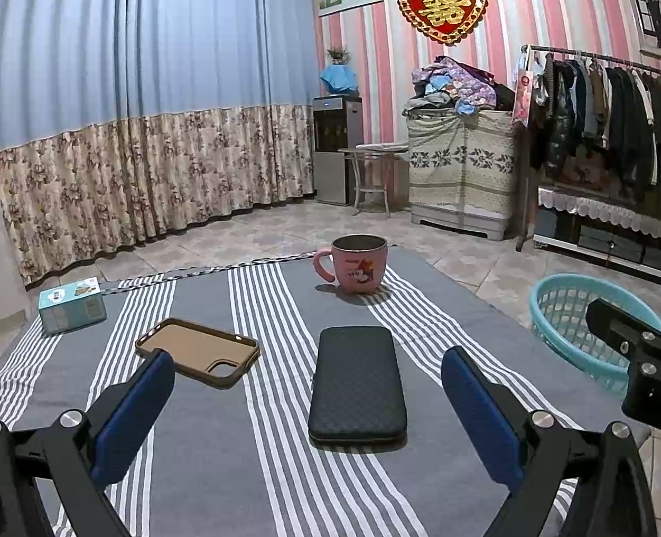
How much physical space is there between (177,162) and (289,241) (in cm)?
109.9

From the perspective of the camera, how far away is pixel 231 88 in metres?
2.334

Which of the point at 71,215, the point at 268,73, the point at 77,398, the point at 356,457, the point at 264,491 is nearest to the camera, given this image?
the point at 264,491

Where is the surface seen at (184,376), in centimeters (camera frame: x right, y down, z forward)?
(-14.9, 11.3, 30.2)

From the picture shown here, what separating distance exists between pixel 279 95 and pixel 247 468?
303.2 cm

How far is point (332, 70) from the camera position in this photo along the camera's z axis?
2.616 meters

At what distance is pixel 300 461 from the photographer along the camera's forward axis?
0.715 feet

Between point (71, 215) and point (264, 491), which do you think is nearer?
point (264, 491)

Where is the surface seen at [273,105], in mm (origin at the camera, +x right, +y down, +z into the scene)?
(-492, -1470, 2662)

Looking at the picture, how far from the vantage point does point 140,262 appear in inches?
73.06

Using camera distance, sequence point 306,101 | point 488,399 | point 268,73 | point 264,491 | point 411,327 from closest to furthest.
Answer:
point 488,399
point 264,491
point 411,327
point 268,73
point 306,101

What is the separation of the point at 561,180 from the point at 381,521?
7.793ft

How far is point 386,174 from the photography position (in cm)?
273.9

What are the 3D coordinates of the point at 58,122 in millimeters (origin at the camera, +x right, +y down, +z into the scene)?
(-1743, -949, 1401)

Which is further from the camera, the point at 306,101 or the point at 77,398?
the point at 306,101

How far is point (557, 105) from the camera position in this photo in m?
1.399

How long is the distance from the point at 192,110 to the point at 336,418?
8.466 feet

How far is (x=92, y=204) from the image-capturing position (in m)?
1.777

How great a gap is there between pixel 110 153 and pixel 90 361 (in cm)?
209.6

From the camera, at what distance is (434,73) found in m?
1.925

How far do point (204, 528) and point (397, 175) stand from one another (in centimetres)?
279.4

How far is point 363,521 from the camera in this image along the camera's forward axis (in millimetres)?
165

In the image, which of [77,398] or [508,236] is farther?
[508,236]
